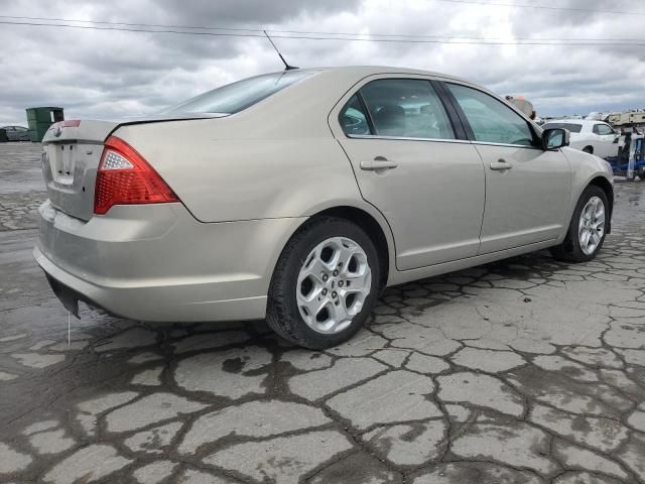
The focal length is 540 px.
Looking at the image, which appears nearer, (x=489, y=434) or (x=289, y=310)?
(x=489, y=434)

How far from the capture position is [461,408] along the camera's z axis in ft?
7.40

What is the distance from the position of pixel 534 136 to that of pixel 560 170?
368mm

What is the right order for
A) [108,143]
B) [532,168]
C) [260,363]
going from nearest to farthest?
[108,143], [260,363], [532,168]

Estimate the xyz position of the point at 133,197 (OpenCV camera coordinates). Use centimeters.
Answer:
(-80, -19, 229)

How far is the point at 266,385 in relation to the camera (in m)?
2.52

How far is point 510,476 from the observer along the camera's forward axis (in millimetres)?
1815

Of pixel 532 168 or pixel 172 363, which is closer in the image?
pixel 172 363

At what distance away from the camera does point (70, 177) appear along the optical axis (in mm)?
2650

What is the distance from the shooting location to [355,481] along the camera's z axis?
1.81m

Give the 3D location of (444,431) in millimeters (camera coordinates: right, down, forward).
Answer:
(472, 729, 2096)

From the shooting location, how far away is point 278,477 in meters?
1.84

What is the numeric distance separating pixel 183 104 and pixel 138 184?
1.34 m

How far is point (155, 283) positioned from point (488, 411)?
150 cm

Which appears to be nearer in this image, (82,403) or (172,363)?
(82,403)

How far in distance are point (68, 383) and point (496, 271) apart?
3.39 meters

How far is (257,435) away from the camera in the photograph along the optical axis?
82.4 inches

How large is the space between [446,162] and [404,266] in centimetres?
70

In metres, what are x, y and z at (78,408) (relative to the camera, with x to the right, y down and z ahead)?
(-1.05, 0.72, 2.33)

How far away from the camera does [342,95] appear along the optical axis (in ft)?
9.75

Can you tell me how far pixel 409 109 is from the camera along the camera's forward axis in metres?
3.36

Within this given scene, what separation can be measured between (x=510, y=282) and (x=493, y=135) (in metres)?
1.17

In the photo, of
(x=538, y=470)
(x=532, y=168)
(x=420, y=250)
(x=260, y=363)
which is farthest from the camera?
(x=532, y=168)
